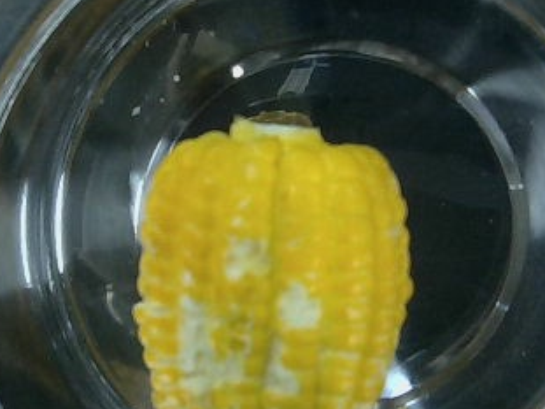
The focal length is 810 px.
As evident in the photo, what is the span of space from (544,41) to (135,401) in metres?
0.184

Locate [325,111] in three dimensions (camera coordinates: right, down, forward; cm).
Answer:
(1.9, -3.3, 29.4)

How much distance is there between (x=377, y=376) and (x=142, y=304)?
43 mm

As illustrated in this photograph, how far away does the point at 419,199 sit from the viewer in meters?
0.300

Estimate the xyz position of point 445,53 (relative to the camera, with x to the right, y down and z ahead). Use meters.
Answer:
(0.059, -0.052, 0.285)

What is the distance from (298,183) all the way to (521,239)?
0.601 ft

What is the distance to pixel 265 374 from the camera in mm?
135

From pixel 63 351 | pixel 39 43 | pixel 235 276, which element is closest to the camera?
pixel 235 276

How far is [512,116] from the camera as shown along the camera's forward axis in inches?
11.33

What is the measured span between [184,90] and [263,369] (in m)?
0.168

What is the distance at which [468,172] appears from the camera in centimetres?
29.8

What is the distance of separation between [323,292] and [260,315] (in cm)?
1.1

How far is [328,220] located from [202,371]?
3.3cm

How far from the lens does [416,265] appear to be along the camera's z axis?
0.996 ft

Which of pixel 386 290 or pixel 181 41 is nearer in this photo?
pixel 386 290

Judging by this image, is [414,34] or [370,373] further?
[414,34]

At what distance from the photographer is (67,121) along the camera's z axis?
26.3 centimetres

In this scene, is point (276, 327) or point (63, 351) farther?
point (63, 351)

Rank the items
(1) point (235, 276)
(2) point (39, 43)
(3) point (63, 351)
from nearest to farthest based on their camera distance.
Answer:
(1) point (235, 276), (2) point (39, 43), (3) point (63, 351)

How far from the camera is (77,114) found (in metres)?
0.266

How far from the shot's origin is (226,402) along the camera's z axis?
0.136m

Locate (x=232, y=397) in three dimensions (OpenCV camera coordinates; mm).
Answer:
(-7, 32, 136)

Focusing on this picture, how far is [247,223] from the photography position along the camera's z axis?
0.133 m
